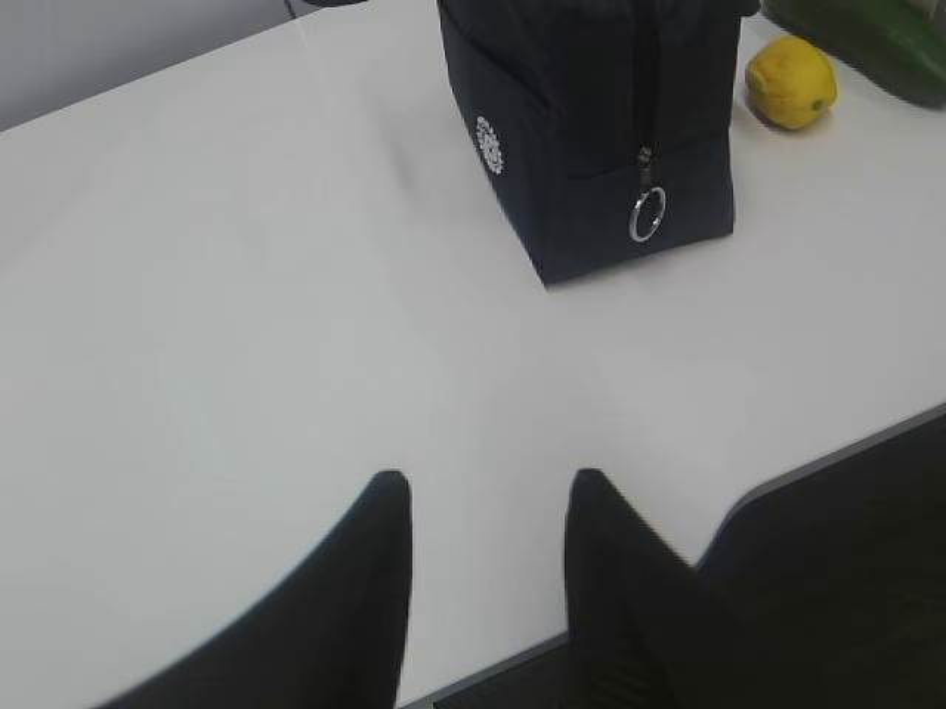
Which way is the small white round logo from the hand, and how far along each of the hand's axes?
right: 3 mm, up: 34 mm, forward: 249 mm
